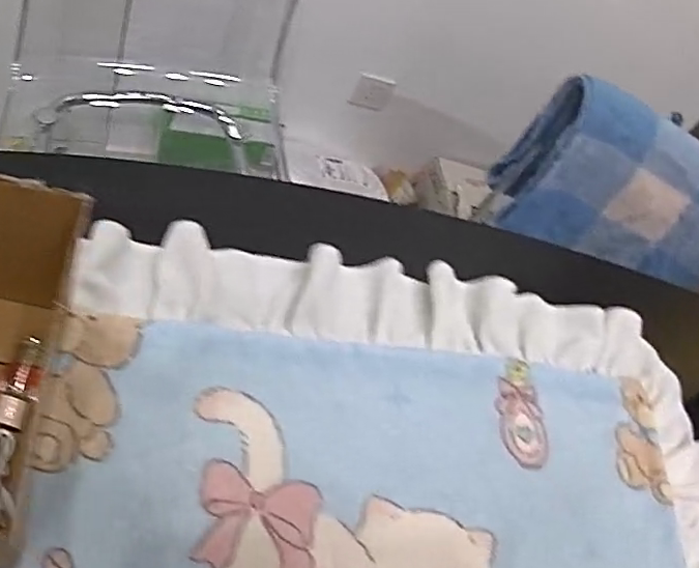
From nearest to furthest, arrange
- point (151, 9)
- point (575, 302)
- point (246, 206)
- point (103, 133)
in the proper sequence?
point (246, 206) < point (575, 302) < point (151, 9) < point (103, 133)

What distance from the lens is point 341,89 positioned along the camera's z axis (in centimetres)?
143.5

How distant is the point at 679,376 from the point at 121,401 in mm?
642

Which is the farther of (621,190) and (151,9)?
(151,9)

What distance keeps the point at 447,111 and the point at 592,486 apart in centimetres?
115.2

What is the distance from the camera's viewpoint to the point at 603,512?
53.0 centimetres

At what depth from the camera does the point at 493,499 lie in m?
0.488

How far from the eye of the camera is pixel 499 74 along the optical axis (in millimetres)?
1435

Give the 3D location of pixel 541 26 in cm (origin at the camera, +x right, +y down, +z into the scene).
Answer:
(44.6, -59.9, 132.7)

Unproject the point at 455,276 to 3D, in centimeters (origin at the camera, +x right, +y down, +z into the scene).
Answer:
(10.4, -1.0, 62.3)

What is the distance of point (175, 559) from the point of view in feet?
1.192

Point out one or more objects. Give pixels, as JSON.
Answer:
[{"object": "cable", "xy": [0, 477]}]

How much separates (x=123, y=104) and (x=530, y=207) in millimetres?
692

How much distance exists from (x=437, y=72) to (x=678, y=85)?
67.0cm

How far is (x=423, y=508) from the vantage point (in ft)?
1.505

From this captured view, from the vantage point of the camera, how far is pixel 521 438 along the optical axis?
0.536 meters

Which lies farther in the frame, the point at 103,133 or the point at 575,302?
the point at 103,133

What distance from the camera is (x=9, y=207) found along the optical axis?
328 mm
